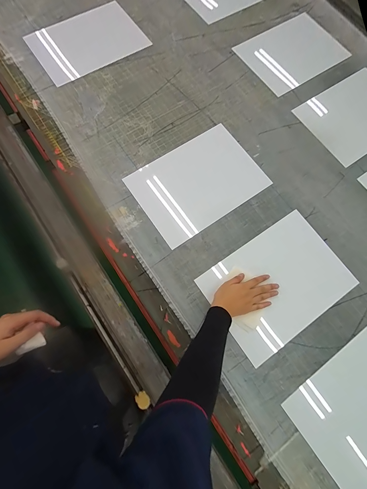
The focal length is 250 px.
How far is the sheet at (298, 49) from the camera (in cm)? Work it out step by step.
Endpoints: (232, 48), (350, 55)
Real span ≈ 39.5 cm
Apparent span = sqrt((350 - 232)^2 + (55 - 48)^2) = 118 px
Depth = focal length * real span / apparent span = 250 * 39.5 / 118 = 83.7 cm
